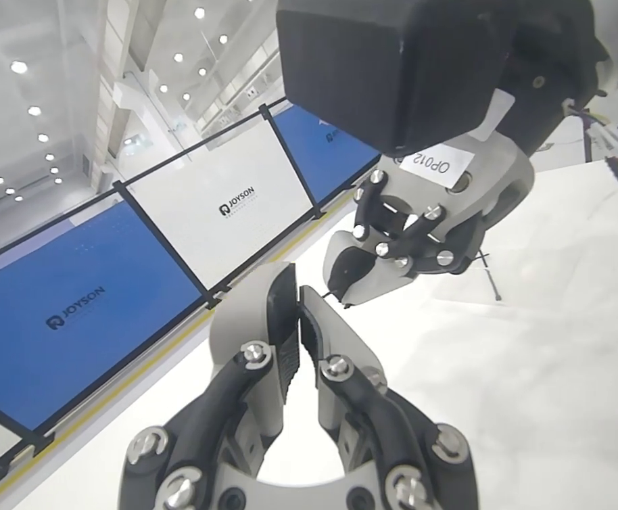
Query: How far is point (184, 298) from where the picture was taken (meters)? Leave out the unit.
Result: 2.64
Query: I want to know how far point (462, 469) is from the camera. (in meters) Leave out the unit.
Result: 0.06
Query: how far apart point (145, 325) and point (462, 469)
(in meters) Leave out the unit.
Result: 2.89
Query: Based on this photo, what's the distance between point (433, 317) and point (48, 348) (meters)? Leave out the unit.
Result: 2.89
